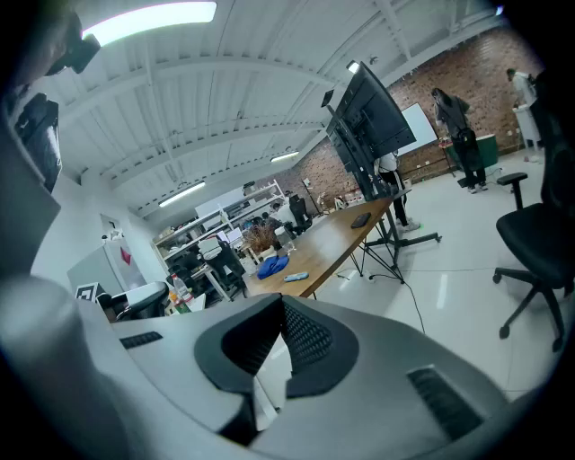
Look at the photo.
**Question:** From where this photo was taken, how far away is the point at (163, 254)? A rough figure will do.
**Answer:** ~260 cm.

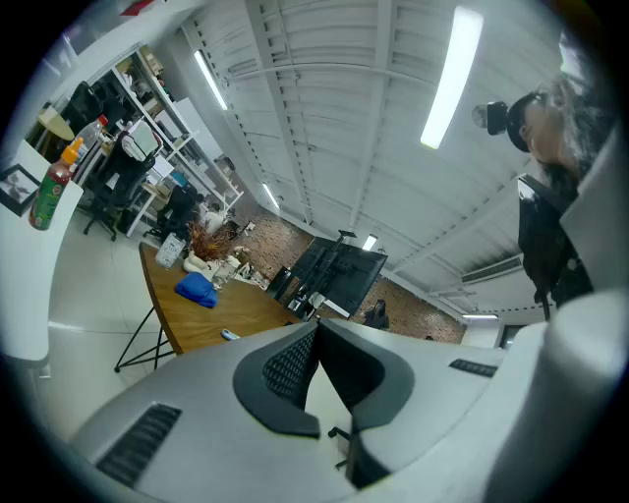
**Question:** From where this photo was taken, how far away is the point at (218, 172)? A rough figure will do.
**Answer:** ~267 cm.

